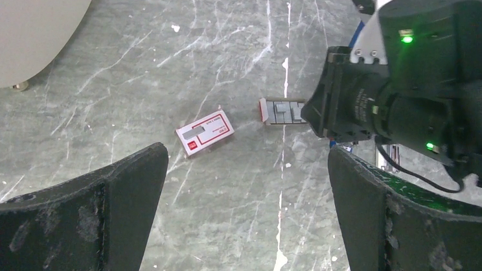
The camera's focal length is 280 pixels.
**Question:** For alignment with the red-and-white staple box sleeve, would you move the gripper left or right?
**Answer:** Left

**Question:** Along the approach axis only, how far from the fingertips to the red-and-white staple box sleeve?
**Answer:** 133 mm

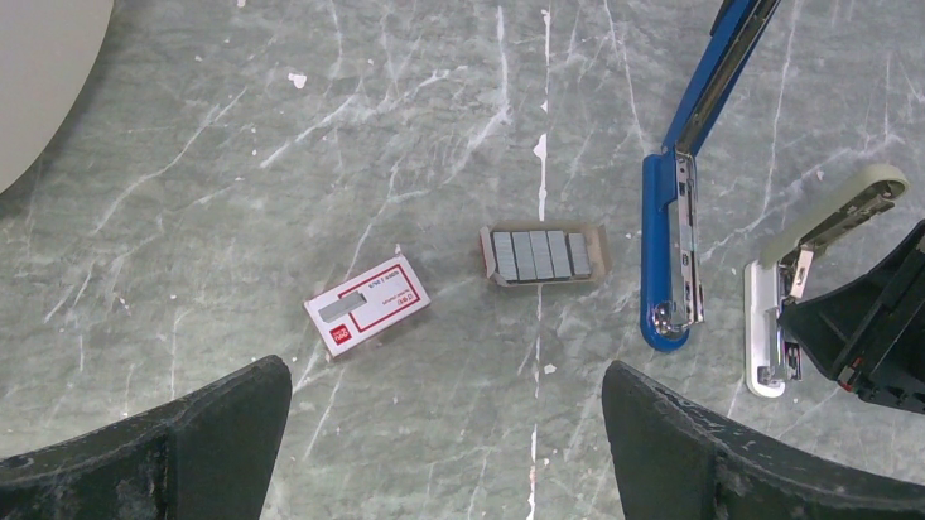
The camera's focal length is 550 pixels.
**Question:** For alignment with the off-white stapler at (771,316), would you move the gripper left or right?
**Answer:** Right

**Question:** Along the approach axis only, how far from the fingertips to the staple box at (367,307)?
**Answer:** 127 mm

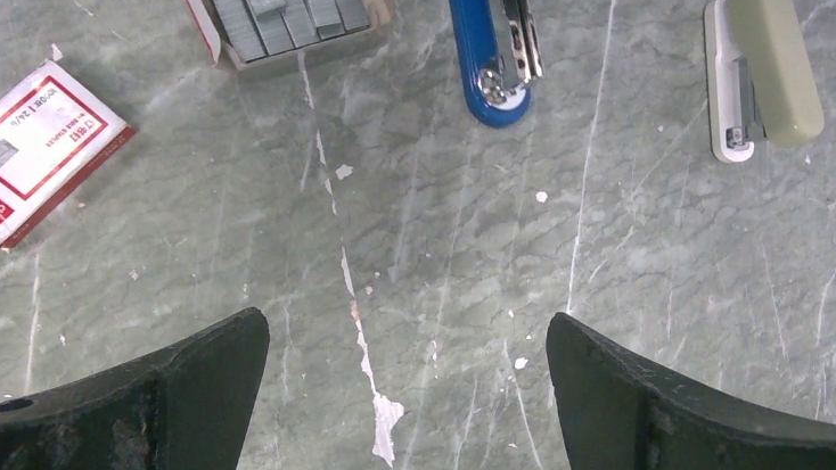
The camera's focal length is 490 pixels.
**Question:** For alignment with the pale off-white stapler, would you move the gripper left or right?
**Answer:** Right

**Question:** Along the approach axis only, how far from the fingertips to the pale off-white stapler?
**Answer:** 189 mm

